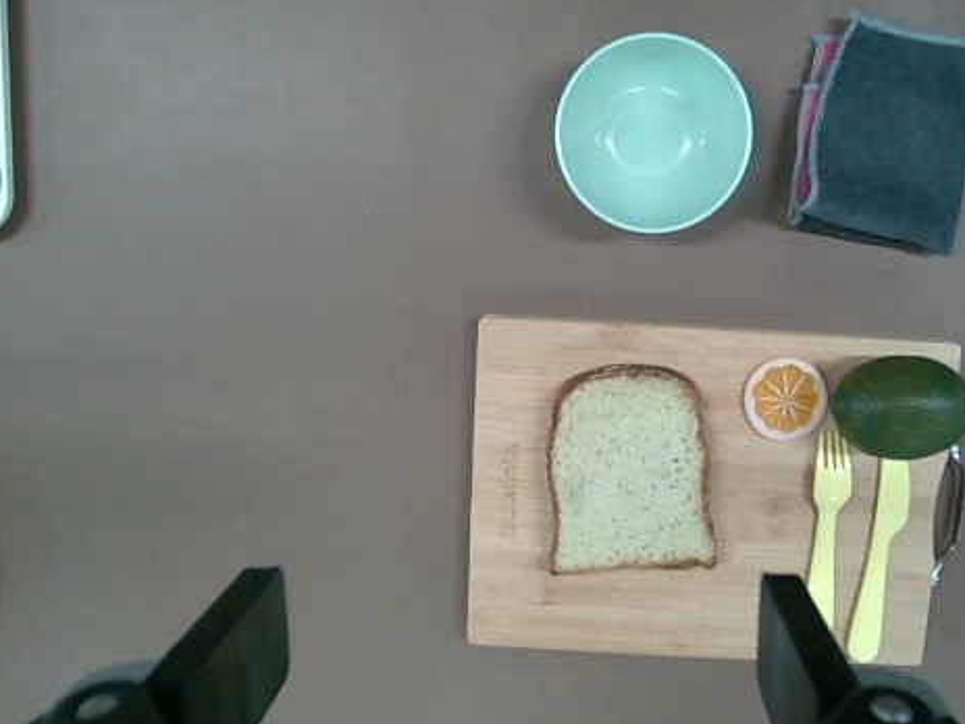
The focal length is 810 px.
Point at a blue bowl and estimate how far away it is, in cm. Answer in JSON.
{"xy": [654, 125], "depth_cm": 52.8}
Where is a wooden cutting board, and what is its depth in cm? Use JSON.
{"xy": [520, 608], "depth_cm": 57.2}
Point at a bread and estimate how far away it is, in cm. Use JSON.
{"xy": [627, 448], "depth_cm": 55.3}
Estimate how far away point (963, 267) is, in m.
0.55
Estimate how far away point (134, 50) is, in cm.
53.7
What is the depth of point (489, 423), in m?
0.56
